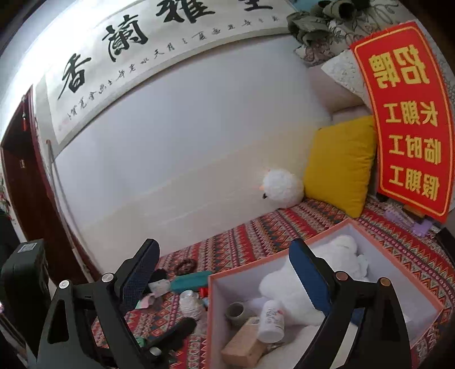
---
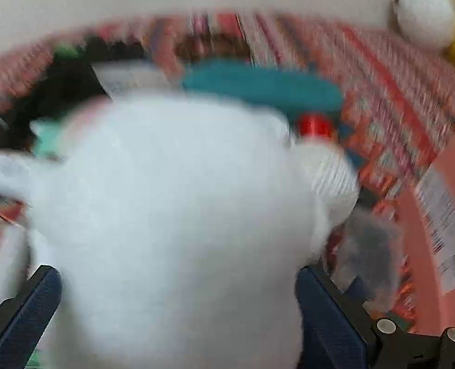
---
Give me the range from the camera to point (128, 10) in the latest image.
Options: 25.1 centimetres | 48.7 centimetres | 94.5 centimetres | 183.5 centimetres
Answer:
48.7 centimetres
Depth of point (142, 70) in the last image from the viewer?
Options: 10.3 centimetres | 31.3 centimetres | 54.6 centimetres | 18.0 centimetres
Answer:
31.3 centimetres
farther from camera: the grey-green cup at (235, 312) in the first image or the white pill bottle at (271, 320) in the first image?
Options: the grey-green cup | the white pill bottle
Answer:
the grey-green cup
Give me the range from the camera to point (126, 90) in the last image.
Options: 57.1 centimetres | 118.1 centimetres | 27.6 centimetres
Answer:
27.6 centimetres
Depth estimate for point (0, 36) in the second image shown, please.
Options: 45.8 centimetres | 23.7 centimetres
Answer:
45.8 centimetres
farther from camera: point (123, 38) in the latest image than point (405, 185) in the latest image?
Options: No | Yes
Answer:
Yes
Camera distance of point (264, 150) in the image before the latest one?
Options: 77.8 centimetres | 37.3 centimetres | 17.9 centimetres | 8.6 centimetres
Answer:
77.8 centimetres
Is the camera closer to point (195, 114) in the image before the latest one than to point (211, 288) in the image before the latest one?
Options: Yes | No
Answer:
No
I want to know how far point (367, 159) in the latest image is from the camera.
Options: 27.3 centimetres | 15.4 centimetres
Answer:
27.3 centimetres
